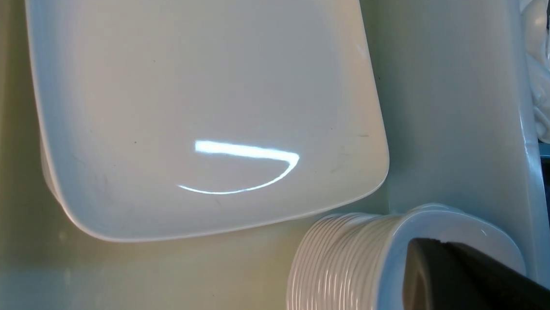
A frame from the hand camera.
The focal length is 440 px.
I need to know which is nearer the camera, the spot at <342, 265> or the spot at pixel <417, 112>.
The spot at <342, 265>.
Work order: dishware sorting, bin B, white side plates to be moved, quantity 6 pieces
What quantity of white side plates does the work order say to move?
The work order says to move 6 pieces.
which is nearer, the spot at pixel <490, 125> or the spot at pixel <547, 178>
The spot at pixel <490, 125>.
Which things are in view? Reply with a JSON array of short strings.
["white rounded-corner plate or tray", "stack of round white dishes", "pale plastic bin", "dark gripper part"]
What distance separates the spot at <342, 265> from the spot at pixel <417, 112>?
7.3 inches.
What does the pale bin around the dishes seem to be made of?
It seems to be made of plastic.
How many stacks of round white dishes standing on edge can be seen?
There is one such stack.
